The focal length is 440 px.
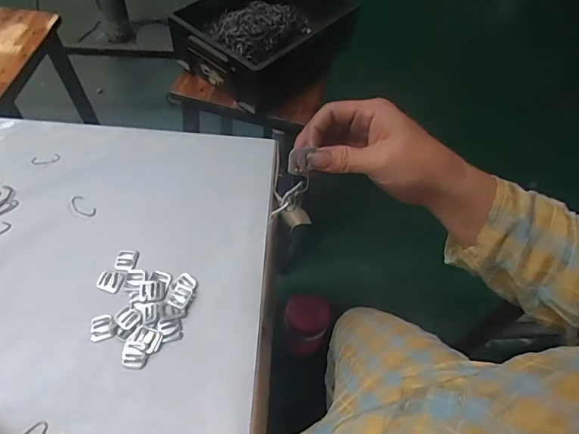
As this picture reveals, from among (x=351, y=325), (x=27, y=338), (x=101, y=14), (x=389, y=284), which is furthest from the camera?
(x=101, y=14)

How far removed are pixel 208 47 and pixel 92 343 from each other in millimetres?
579

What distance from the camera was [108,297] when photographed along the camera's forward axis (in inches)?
18.89

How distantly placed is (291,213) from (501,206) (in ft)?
0.91

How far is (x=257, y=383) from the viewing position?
17.37 inches

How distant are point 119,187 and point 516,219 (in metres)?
0.45

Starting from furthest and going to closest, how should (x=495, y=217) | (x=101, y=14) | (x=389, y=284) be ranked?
(x=101, y=14) → (x=389, y=284) → (x=495, y=217)

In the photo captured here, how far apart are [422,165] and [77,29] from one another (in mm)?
1919

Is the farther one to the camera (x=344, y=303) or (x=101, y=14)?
(x=101, y=14)

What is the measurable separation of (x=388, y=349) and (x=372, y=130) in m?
0.37

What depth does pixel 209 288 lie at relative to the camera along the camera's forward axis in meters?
0.49

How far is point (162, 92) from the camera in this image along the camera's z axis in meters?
1.70

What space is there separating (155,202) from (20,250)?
15.9cm

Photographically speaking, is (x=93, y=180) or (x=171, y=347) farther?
(x=93, y=180)

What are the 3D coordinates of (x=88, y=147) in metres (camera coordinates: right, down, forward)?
(-0.270, -0.093, 0.591)

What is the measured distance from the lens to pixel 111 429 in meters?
0.41

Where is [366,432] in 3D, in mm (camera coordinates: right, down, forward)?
(77, 213, 437)

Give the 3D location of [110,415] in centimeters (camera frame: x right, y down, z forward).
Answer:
(-16.9, 18.7, 41.6)

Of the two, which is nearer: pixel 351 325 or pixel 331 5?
pixel 351 325

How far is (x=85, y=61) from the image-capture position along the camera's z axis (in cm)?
165.4

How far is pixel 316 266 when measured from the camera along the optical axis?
1.37 metres

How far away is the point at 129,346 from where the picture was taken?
1.469 feet

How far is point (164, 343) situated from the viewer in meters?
0.46
